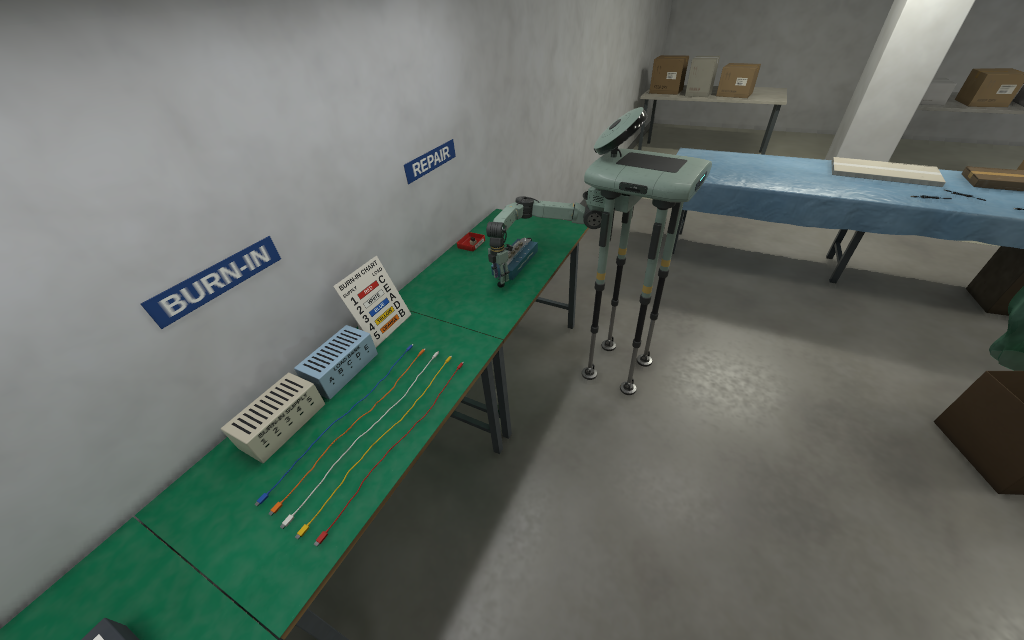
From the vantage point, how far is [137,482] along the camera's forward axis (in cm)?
116.0

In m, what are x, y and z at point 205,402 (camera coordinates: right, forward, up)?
(-0.984, 1.276, -0.265)

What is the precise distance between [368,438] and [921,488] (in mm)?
2492

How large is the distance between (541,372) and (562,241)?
851 millimetres

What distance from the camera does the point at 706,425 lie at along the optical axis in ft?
7.19

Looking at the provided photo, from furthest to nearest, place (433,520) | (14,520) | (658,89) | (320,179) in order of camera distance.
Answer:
(658,89)
(433,520)
(320,179)
(14,520)

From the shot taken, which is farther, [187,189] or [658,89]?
[658,89]

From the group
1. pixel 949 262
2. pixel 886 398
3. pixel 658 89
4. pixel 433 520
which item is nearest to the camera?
pixel 433 520

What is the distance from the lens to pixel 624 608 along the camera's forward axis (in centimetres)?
158.0

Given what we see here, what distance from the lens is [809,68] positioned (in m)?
5.42

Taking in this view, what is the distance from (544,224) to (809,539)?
200.3 cm

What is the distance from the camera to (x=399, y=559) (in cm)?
176.5

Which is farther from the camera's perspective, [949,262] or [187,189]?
[949,262]

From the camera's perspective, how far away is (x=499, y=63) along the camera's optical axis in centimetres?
225.2

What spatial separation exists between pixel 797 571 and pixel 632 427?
0.88m

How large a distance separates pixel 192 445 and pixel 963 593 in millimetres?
2879

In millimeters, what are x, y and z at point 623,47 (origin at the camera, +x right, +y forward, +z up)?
(1179, 4201, 2881)

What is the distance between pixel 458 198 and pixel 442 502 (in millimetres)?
1603

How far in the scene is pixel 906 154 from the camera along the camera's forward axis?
4.98 m

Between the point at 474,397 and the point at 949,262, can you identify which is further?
the point at 949,262

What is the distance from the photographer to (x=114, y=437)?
1083mm

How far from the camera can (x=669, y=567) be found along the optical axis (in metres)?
1.68

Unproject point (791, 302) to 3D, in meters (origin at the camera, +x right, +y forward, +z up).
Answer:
(2.070, 2.942, 0.130)
